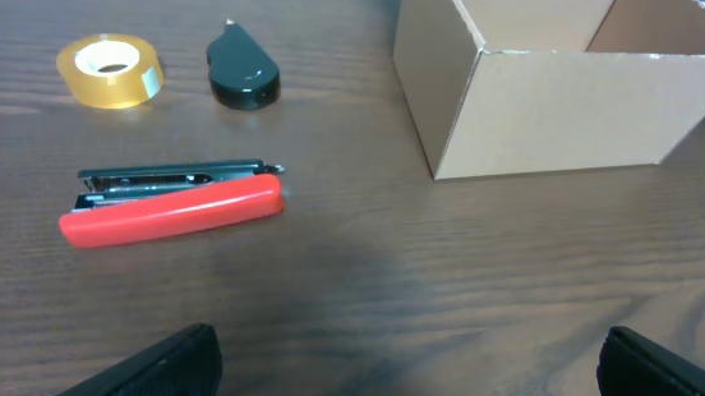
Query: wrist camera vertical offset from the tool axis to the container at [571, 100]
Use a full sentence.
Result: The gripper's vertical error to the container, expressed in its own frame, is 0.021m up.
Query: To reach the tape roll, how far do I go left or right, up or down, forward or back? Use a full sentence.
Result: The three-part move needed to put the fingertips on the tape roll is 0.194m left, 0.031m up and 0.208m forward.
Query: How far are the gripper fingertips from the red stapler? Use a full sentence.
Result: The gap between the jaw tips and the red stapler is about 0.167m.
Query: how far is the container off the gripper centerline, left or right? Use a full sentence.
Result: The sideways correction needed to align the end effector with the container is 0.094m right.
